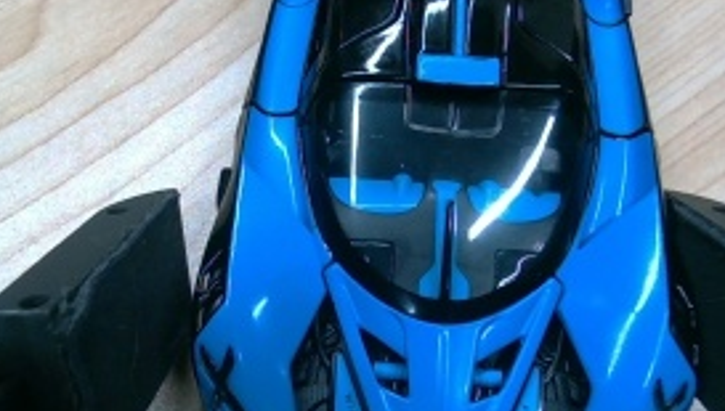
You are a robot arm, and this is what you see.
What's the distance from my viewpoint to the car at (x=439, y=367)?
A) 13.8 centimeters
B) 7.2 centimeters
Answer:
B
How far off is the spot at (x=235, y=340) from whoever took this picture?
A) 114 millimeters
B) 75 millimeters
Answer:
B
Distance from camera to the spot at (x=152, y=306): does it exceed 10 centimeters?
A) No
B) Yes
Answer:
A
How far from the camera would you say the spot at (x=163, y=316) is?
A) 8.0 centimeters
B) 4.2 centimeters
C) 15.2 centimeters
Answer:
A
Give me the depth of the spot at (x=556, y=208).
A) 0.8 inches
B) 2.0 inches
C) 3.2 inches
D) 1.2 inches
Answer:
C
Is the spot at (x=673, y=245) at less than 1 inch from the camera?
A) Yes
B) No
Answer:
B
